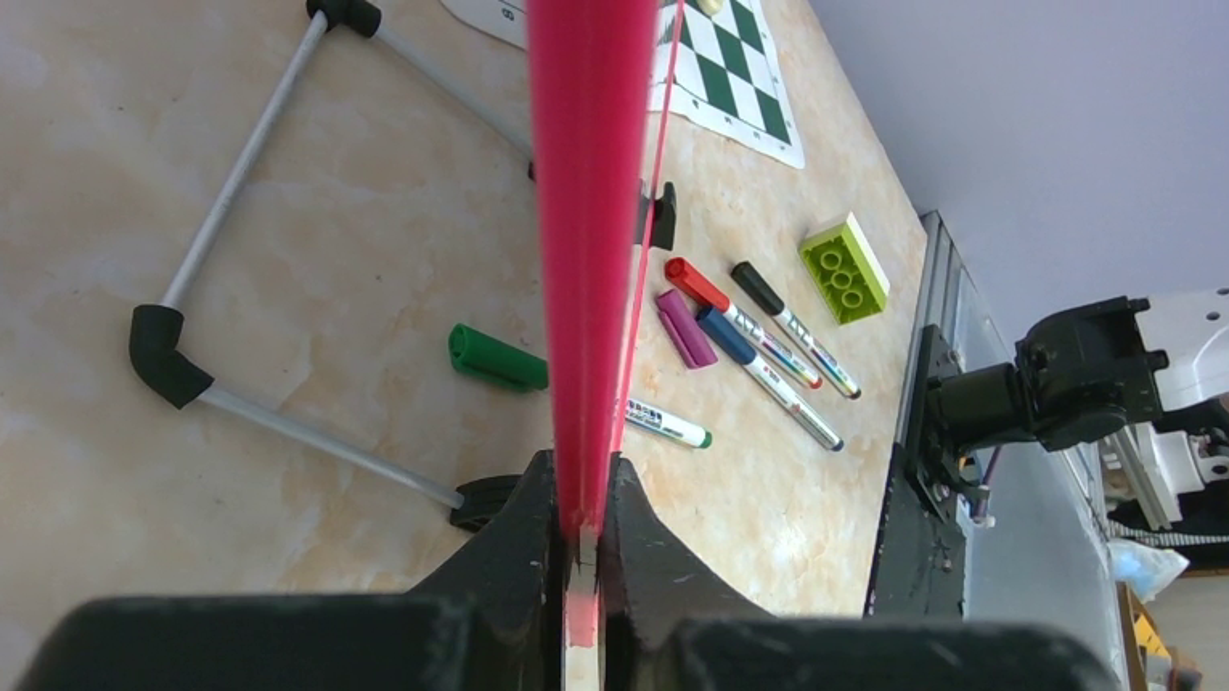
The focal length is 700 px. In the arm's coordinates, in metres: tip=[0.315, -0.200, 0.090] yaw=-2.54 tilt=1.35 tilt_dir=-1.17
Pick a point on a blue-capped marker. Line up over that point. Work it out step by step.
Blue-capped marker: pixel (722, 333)
Where the gripper would land: (393, 531)
Offset right in the picture ≈ 0.168 m
Offset up in the picture ≈ 0.124 m
Picture right, in the arm's axes = (cos(yaw), sin(yaw)) = (cos(-2.54), sin(-2.54)) = (-0.824, -0.566)
Picture up, in the arm's axes = (-sin(yaw), cos(yaw)) = (0.566, -0.824)
Move = offset right × picture right + offset up × picture up = 0.168 × (-0.824, -0.566) + 0.124 × (0.566, -0.824) = (-0.068, -0.197) m
New position = tip + move = (0.315, -0.200) + (-0.068, -0.197) = (0.247, -0.397) m
Distance to move = √((-0.068)² + (-0.197)²) = 0.208 m
Already lined up (within 0.02 m)? 0.208 ≥ 0.02, so no
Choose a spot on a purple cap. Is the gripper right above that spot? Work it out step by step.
Purple cap: pixel (675, 314)
Where the gripper would land: (393, 531)
Offset right in the picture ≈ 0.133 m
Offset up in the picture ≈ 0.123 m
Picture right, in the arm's axes = (cos(yaw), sin(yaw)) = (cos(-2.54), sin(-2.54)) = (-0.824, -0.566)
Picture up, in the arm's axes = (-sin(yaw), cos(yaw)) = (0.566, -0.824)
Move = offset right × picture right + offset up × picture up = 0.133 × (-0.824, -0.566) + 0.123 × (0.566, -0.824) = (-0.040, -0.177) m
New position = tip + move = (0.315, -0.200) + (-0.040, -0.177) = (0.275, -0.377) m
Distance to move = √((-0.040)² + (-0.177)²) = 0.181 m
Lined up (within 0.02 m)? 0.181 ≥ 0.02, so no
